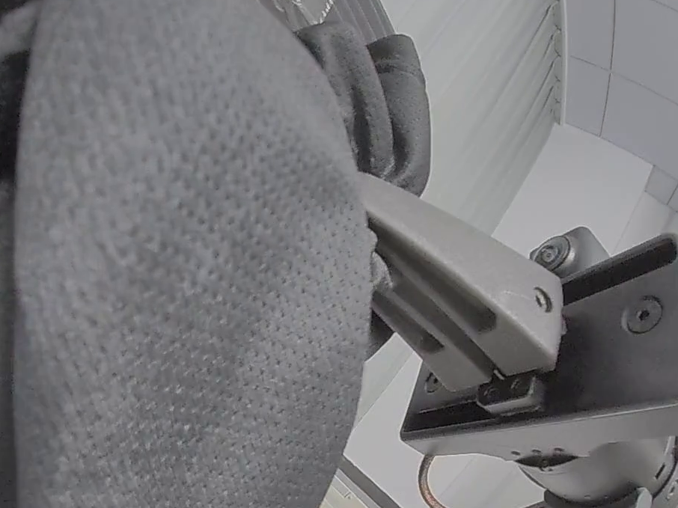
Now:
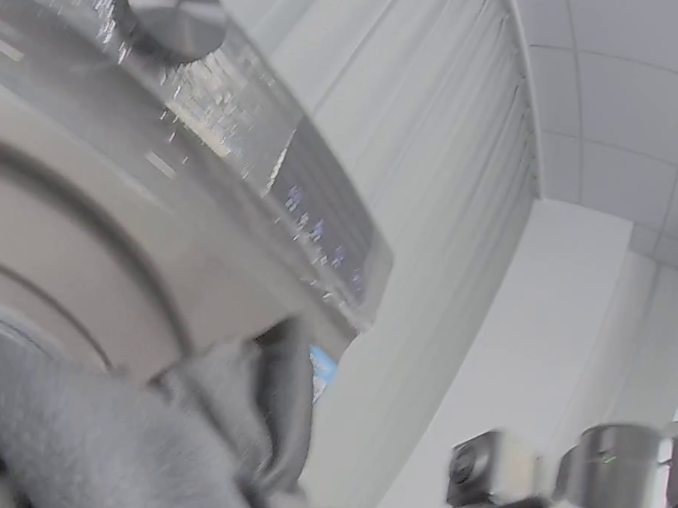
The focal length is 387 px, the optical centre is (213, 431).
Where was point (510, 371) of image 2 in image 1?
hidden
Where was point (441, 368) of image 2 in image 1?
hidden
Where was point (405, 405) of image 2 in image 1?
hidden
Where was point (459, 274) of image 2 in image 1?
[471, 183]
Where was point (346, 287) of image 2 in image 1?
hidden
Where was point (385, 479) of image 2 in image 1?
[376, 385]
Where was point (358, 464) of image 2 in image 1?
hidden
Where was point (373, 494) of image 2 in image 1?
[364, 399]
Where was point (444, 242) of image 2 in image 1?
[460, 148]
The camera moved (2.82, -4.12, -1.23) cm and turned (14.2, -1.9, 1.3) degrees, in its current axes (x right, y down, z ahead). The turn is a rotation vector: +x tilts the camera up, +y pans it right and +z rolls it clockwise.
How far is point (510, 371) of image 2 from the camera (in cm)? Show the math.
Same point in image 1: hidden, so can't triangulate
Depth by eye ≈ 194.1 cm
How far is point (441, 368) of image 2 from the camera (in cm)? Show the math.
Same point in image 1: hidden, so can't triangulate
Depth by eye ≈ 193.0 cm
